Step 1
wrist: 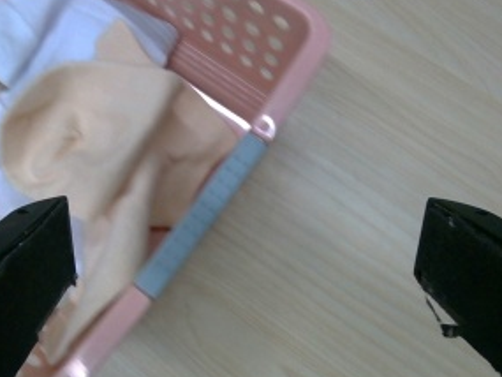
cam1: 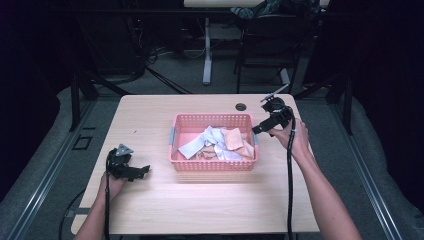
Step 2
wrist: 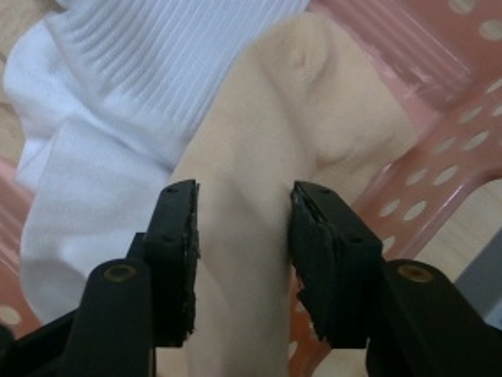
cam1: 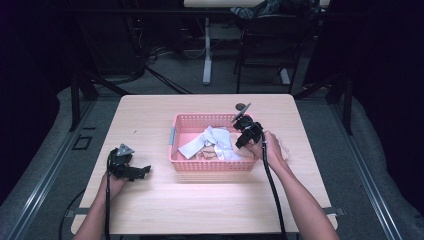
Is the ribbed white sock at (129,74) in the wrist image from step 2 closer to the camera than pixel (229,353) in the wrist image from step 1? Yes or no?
yes
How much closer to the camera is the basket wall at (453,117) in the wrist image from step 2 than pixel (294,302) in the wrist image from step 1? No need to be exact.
8 centimeters
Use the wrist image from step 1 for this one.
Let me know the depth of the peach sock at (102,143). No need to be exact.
19 centimeters
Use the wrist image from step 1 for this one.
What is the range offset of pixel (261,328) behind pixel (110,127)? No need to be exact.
3 centimeters
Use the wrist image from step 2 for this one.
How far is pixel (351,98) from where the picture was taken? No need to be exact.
15 centimeters
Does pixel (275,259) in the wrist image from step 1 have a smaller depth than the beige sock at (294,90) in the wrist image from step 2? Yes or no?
no
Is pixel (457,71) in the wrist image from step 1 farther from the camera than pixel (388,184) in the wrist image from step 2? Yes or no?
yes
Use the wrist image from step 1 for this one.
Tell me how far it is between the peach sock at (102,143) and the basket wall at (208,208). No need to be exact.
8 centimeters
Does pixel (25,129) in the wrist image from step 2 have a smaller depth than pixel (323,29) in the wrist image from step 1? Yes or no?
yes
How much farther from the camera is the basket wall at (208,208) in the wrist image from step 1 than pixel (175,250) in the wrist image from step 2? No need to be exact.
8 centimeters
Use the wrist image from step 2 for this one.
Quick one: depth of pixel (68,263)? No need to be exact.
14 centimeters
